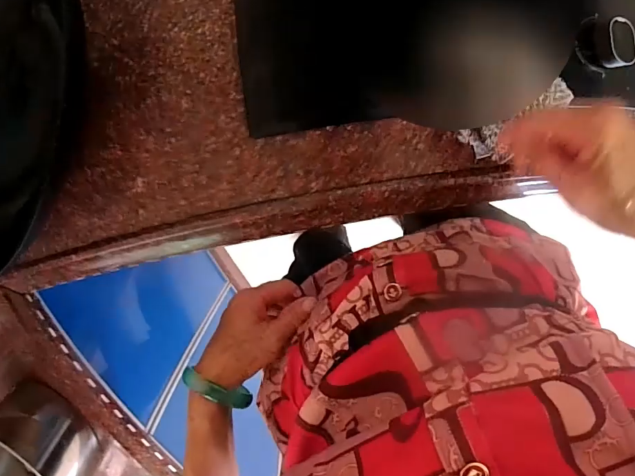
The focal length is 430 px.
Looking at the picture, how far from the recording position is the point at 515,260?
0.997ft

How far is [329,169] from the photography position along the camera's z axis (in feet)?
1.206

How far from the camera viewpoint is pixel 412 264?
300 mm

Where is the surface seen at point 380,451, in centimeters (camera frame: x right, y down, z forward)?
(2.5, 9.5, 17.2)

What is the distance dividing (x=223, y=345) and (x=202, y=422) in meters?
0.066

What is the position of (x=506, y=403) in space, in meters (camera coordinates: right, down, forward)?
(0.079, 0.071, 0.158)

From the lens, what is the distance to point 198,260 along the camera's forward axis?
1.099 m

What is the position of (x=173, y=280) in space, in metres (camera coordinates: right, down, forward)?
(-0.408, 0.110, 1.140)

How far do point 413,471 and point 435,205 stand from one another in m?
0.269

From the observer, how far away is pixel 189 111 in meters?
0.358

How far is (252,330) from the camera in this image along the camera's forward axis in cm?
34.2

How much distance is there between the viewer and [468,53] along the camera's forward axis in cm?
30.9

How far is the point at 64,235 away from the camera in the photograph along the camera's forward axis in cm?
37.8

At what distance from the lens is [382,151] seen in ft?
1.196

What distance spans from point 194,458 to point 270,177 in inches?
9.65
